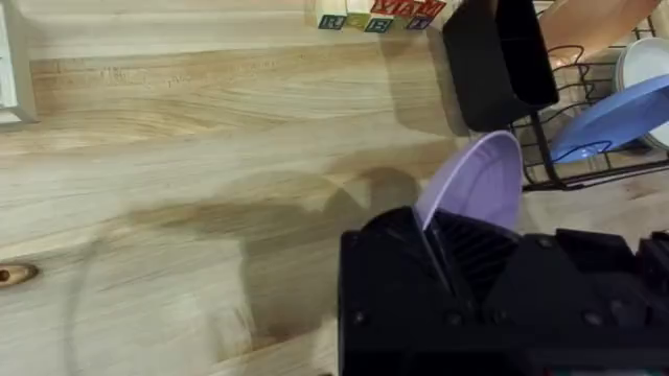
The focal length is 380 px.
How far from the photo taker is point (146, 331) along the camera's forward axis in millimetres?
354

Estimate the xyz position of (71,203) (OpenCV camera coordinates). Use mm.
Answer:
(-243, 10, 355)

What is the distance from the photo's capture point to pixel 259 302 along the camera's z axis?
1.274 ft

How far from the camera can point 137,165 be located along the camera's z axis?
37.7 centimetres

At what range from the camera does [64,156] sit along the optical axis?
361 mm

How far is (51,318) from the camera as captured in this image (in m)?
0.335

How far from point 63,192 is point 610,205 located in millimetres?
690

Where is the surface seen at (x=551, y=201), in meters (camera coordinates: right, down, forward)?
(0.303, 0.013, 0.524)

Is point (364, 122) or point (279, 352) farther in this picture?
point (364, 122)

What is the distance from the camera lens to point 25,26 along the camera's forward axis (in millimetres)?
373

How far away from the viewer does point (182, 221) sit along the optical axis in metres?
0.380

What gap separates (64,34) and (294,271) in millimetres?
333

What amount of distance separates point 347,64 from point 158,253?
30.4 centimetres

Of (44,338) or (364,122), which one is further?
(364,122)

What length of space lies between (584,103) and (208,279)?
0.577 metres

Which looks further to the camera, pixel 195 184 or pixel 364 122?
pixel 364 122

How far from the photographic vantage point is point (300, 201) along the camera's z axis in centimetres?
42.0

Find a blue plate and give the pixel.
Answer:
(613,115)
